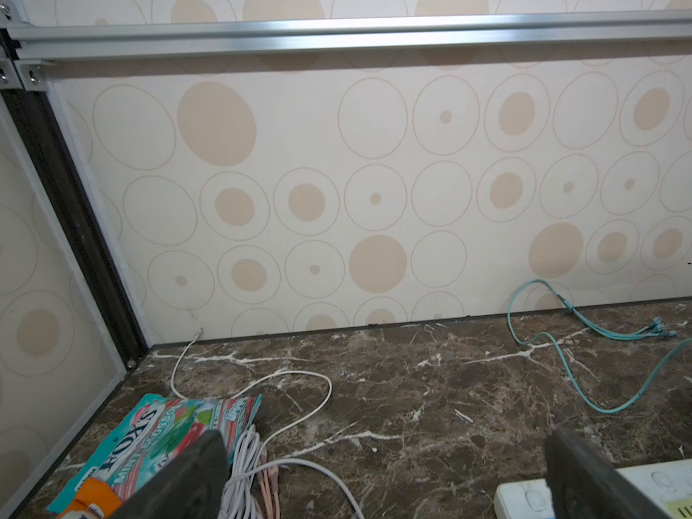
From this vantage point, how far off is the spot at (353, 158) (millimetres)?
507 mm

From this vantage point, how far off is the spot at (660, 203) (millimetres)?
517 mm

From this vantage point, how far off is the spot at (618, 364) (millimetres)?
426 mm

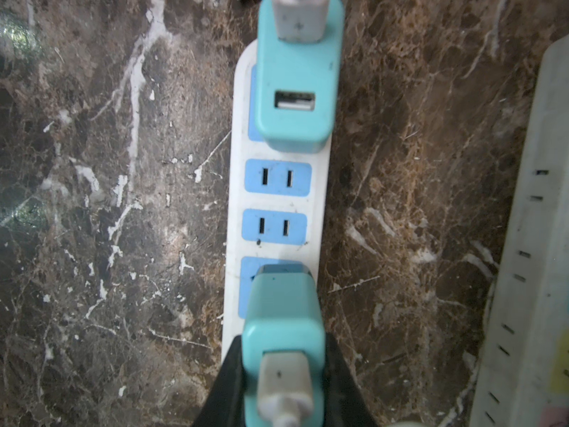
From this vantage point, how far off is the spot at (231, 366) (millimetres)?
75 mm

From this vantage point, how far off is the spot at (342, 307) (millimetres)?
159 mm

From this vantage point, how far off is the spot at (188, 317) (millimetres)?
166 mm

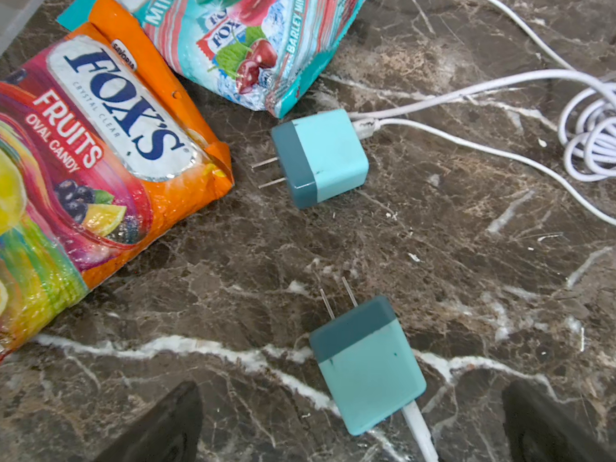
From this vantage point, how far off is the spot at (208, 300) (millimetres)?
174 mm

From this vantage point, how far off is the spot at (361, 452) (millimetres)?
149 mm

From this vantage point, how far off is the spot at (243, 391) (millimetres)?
161 mm

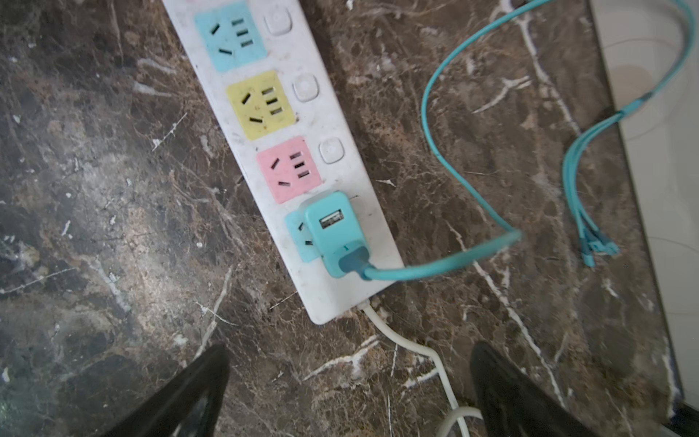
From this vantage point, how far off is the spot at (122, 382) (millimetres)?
175 mm

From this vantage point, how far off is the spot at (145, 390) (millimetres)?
179 mm

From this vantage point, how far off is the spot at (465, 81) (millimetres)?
221 mm

